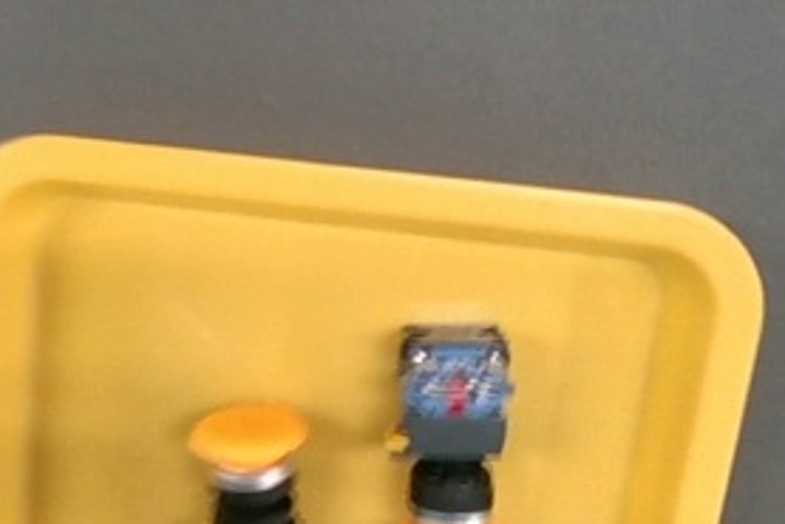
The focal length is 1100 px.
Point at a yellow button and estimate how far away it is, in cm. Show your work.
Pixel: (245, 437)
Opposite edges: (191, 437), (304, 437)
Apparent size = 304 - 191 = 113 px
Physical size ~ 3.8 cm
Depth = focal length * physical size / apparent size = 1100 * 3.8 / 113 = 37.0 cm
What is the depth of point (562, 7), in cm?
35.8
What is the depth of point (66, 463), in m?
0.408
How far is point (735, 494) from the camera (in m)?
0.390
